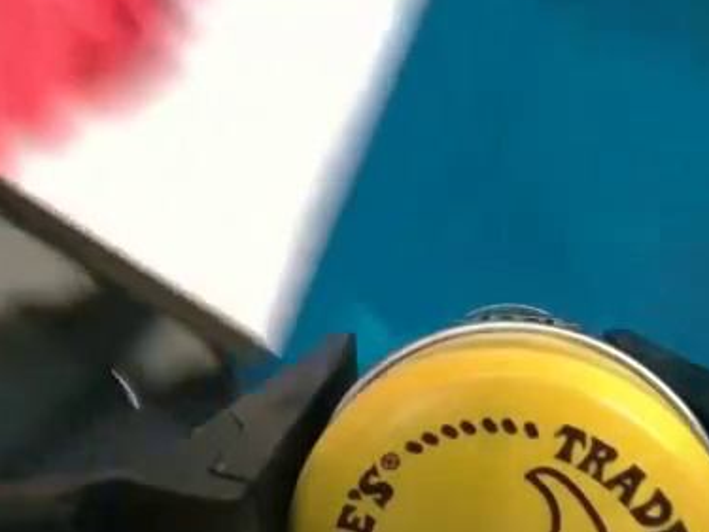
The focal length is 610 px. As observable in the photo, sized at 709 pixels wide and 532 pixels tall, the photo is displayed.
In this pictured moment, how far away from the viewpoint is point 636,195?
0.196 m

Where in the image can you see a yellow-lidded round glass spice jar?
[515,459]

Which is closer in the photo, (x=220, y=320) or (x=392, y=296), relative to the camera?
(x=392, y=296)

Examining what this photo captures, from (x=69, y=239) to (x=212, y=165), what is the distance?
9.5 centimetres

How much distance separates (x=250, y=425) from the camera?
0.073 meters

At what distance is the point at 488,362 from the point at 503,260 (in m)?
0.169

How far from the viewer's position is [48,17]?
0.236 meters

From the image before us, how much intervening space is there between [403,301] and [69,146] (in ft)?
0.526

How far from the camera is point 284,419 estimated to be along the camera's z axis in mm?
73

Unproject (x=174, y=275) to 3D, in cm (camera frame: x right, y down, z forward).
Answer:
(-8.1, 0.4, 29.4)

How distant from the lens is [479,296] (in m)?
0.235

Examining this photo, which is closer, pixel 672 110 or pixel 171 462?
pixel 171 462

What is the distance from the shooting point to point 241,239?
0.885ft

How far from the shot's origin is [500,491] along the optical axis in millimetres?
61

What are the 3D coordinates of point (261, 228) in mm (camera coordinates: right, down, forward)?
(-38, -16, 263)

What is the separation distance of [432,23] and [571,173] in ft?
0.226

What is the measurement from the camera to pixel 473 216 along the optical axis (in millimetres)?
223
